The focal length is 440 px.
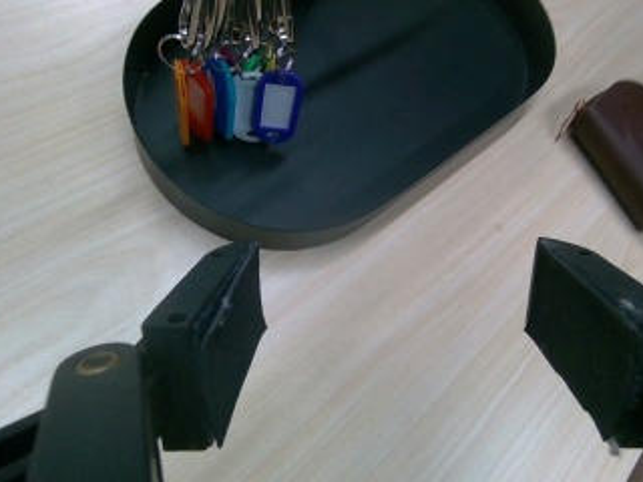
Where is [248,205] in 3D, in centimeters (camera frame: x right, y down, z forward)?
(-3.7, -1.8, 22.9)

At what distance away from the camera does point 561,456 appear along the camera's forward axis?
22.4cm

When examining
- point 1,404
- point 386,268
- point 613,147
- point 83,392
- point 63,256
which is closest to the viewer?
point 83,392

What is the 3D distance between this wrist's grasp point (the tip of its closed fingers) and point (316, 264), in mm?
117

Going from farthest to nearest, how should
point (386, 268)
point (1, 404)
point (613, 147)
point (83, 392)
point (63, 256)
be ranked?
point (613, 147), point (386, 268), point (63, 256), point (1, 404), point (83, 392)

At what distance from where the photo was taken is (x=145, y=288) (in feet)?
0.671

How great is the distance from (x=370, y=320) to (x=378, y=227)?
2.06 inches

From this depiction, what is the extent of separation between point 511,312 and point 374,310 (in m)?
0.085

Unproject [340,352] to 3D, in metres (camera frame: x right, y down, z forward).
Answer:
(0.010, 0.055, 0.216)

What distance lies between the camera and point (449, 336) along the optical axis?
0.233 meters

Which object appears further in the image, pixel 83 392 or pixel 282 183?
pixel 282 183

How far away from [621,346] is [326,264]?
16.9 centimetres

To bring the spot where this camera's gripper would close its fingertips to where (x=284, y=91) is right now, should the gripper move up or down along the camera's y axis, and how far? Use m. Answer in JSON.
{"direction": "up", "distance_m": 0.077}

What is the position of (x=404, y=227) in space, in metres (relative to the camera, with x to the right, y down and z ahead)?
(0.048, -0.007, 0.248)

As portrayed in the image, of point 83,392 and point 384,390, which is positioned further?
point 384,390

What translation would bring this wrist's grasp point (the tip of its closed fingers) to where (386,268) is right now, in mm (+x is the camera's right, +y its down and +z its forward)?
(18, 7, 125)

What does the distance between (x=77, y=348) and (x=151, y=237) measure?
5.6 centimetres

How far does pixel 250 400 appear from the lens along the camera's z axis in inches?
7.84

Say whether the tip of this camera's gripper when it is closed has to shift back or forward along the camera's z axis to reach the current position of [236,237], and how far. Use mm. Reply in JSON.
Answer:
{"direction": "forward", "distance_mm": 102}

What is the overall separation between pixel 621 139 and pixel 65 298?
1.110 ft

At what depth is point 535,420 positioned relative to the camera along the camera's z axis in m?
0.228

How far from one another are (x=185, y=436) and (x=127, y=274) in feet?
0.478

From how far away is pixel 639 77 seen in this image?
1.169 ft

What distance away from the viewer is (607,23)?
37.0 centimetres

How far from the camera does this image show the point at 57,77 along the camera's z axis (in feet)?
0.748

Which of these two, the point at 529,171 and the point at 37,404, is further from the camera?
the point at 529,171

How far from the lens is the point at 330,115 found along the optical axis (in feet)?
0.849
